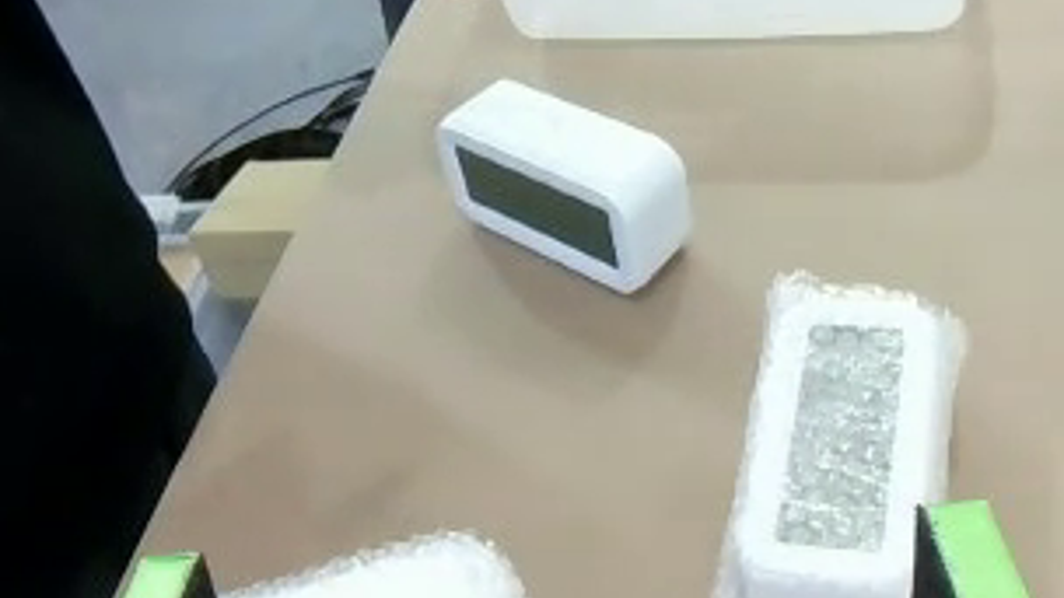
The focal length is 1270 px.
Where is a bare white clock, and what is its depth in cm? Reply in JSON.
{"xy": [568, 180], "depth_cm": 61.4}
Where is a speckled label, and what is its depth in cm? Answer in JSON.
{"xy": [834, 463], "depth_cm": 48.0}
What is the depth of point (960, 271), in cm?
61.0
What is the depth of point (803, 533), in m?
0.460
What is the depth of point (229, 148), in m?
2.386
